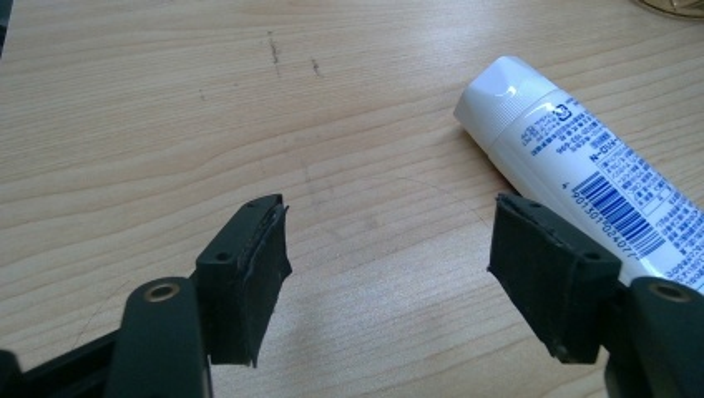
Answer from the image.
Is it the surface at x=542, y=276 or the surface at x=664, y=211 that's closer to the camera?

The surface at x=542, y=276 is the nearer one.

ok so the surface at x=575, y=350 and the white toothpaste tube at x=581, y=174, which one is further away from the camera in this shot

My answer is the white toothpaste tube at x=581, y=174.

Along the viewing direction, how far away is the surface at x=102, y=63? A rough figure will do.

About 20 cm from the camera.

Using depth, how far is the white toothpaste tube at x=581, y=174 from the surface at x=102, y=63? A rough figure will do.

Estimated: 25 cm.

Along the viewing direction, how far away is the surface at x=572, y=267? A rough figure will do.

7 cm.

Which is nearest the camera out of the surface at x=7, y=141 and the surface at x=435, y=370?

The surface at x=435, y=370 is the nearer one.

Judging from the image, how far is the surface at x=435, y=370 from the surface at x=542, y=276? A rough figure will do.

They're about 7 cm apart.

